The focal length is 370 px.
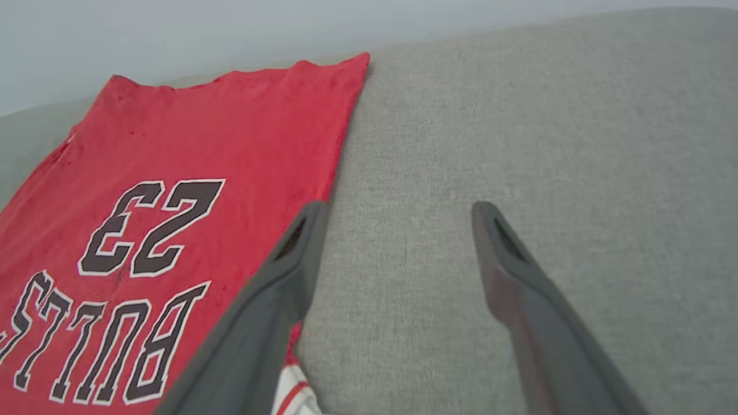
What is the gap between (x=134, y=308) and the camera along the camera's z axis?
0.25 meters

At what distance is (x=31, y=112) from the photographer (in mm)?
495

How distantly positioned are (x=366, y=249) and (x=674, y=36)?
31.3 centimetres

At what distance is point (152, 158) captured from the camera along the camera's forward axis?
332mm

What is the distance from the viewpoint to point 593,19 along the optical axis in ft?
1.04

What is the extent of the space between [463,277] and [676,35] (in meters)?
0.28

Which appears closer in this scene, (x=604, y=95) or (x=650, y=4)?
(x=604, y=95)

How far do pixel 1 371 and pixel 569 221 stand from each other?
0.38 metres

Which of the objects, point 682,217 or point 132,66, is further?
point 132,66

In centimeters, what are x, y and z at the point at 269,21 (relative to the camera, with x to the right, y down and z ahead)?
(-14.5, -27.2, 52.5)

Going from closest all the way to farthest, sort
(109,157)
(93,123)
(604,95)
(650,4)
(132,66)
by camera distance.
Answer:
1. (604,95)
2. (109,157)
3. (93,123)
4. (650,4)
5. (132,66)

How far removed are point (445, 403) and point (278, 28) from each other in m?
0.54

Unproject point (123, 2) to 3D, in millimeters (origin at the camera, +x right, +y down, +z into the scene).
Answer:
(-359, -300, 528)

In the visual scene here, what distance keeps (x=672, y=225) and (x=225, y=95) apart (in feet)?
1.25

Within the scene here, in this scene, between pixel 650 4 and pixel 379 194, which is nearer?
pixel 379 194

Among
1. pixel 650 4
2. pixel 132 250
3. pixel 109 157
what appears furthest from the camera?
pixel 650 4

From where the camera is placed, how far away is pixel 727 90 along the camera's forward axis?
9.10 inches

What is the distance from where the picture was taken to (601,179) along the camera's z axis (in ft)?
0.70

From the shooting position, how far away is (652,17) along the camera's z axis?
303 millimetres

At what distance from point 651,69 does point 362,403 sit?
30.7 centimetres

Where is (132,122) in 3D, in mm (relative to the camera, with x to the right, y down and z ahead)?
(-242, -88, 380)

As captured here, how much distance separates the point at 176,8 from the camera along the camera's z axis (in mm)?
526

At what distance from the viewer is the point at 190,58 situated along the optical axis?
597 mm
